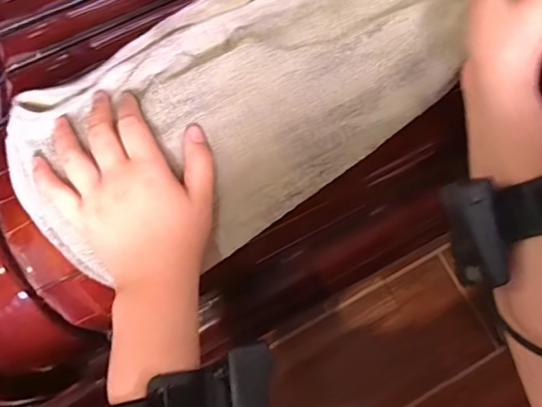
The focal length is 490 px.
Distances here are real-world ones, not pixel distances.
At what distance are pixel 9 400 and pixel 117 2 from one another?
1.159ft

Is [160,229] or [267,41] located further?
[267,41]

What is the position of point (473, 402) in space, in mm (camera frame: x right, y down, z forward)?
(251, 244, 607)

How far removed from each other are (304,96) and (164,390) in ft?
0.702

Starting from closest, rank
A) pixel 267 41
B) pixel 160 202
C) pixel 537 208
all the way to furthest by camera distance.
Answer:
pixel 537 208, pixel 160 202, pixel 267 41

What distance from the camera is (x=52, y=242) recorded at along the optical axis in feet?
1.243

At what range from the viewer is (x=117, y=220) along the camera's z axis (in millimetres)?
343

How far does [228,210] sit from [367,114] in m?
0.128

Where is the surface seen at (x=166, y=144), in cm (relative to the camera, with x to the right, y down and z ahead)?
(-7.4, -4.4, 36.8)

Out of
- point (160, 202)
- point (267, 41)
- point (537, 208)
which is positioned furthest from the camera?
point (267, 41)

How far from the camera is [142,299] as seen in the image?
0.331 meters

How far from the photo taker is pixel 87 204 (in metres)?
0.354

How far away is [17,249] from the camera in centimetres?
38.9

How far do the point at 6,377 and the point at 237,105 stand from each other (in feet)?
0.891

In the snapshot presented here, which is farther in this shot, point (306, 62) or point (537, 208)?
point (306, 62)

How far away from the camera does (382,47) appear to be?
0.361 metres

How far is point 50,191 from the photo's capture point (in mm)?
360

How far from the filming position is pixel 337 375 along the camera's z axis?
0.767 m

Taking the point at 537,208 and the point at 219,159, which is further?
the point at 219,159

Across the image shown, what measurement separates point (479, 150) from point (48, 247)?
0.312 metres

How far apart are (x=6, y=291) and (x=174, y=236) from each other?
0.458 feet

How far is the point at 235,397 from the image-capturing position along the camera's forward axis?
1.127ft

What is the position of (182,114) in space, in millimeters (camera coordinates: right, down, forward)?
(-63, -66, 371)
